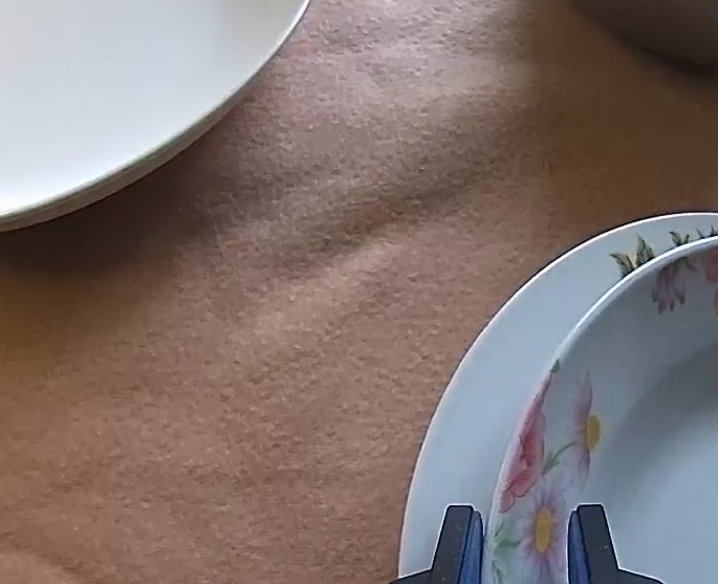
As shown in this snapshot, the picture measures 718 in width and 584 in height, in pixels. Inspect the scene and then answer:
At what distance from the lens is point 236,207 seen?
17.7cm

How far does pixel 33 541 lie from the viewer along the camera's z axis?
0.139 metres

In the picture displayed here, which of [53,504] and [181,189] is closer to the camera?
[53,504]

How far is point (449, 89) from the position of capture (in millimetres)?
196

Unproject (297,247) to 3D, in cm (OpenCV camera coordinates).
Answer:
(-1.7, -1.2, 17.3)

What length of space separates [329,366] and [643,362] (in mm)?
76

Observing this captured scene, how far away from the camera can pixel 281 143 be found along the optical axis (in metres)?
0.184

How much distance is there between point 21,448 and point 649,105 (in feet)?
0.732

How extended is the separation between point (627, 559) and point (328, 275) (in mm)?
105

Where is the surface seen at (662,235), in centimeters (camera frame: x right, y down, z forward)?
(7.8, -1.6, 15.5)

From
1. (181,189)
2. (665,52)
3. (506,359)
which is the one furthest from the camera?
(665,52)

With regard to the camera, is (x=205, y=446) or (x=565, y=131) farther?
(x=565, y=131)

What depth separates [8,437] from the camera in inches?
5.84

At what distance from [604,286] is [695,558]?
0.245ft

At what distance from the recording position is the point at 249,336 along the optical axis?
16.3 centimetres

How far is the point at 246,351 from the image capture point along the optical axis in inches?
6.35

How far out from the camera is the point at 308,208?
176 mm
